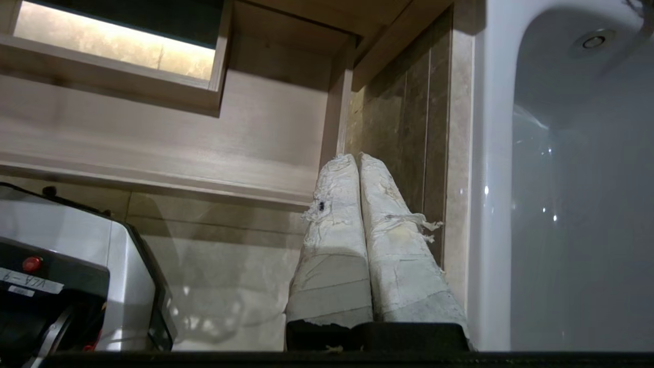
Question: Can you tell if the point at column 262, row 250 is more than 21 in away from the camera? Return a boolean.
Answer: True

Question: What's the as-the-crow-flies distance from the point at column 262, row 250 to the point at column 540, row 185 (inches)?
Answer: 34 in

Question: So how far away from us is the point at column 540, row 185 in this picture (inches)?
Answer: 40 in

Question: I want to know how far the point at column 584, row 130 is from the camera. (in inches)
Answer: 37 in

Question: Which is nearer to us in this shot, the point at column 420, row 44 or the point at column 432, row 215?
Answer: The point at column 432, row 215

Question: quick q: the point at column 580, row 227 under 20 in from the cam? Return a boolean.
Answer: False

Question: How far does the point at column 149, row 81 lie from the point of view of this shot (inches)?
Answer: 23 in

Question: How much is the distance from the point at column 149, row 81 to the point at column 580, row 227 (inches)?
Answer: 45 in

